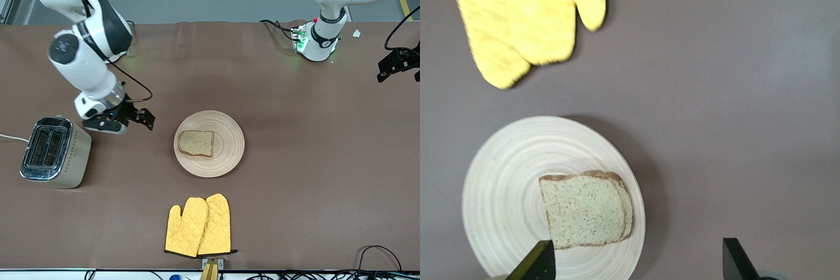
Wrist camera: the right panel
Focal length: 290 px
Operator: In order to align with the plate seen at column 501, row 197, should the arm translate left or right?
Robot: Left.
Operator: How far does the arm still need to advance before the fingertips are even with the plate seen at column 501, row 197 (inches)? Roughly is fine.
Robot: 12 inches.
